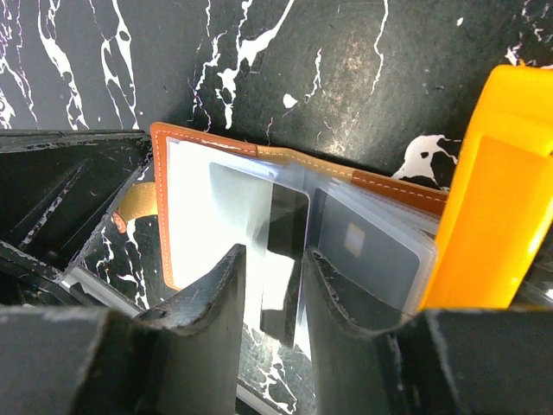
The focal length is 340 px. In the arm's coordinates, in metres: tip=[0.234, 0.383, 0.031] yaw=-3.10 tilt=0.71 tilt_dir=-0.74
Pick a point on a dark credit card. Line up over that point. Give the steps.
Dark credit card: at (289, 225)
Spot straight below the gripper: (278, 253)
Offset right in the image ≈ 0.007 m
Offset up in the image ≈ 0.016 m
Image right, in the arm's axes = (cos(yaw), sin(yaw)) = (cos(-3.10), sin(-3.10)) = (-0.999, -0.042)
Image up, in the arm's axes = (-sin(yaw), cos(yaw)) = (0.042, -0.999)
Move = offset right × image right + offset up × image up = 0.007 × (-0.999, -0.042) + 0.016 × (0.042, -0.999) = (-0.006, -0.016) m
New position = tip + move = (0.234, 0.383) + (-0.006, -0.016) = (0.228, 0.367) m
Distance to move = √((-0.006)² + (-0.016)²) = 0.017 m
Lined up to begin with (within 0.02 m)? 0.017 < 0.02, so yes
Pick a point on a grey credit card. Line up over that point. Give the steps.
Grey credit card: at (371, 251)
Spot straight below the gripper: (278, 253)
Offset right in the image ≈ 0.043 m
Offset up in the image ≈ 0.016 m
Image right, in the arm's axes = (cos(yaw), sin(yaw)) = (cos(-3.10), sin(-3.10)) = (-0.999, -0.042)
Image up, in the arm's axes = (-sin(yaw), cos(yaw)) = (0.042, -0.999)
Move = offset right × image right + offset up × image up = 0.043 × (-0.999, -0.042) + 0.016 × (0.042, -0.999) = (-0.042, -0.018) m
New position = tip + move = (0.234, 0.383) + (-0.042, -0.018) = (0.192, 0.365) m
Distance to move = √((-0.042)² + (-0.018)²) = 0.046 m
Lined up to begin with (within 0.02 m)? 0.046 ≥ 0.02, so no
